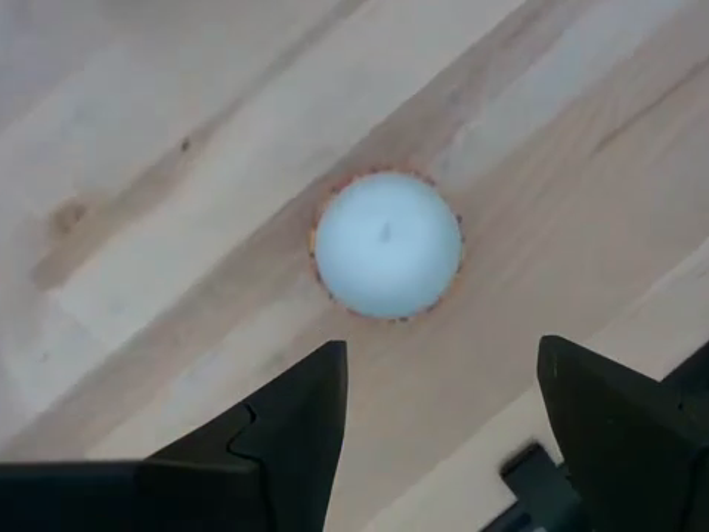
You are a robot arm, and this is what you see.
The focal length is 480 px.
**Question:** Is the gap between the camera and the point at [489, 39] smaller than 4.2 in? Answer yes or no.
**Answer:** no

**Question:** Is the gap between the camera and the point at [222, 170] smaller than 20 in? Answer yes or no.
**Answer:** yes

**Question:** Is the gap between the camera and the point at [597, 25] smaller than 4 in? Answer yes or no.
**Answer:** no

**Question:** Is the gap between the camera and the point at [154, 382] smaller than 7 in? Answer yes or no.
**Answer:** no

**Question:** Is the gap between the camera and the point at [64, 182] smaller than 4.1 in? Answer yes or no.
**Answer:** no

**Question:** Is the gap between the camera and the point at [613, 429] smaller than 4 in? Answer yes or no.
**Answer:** yes

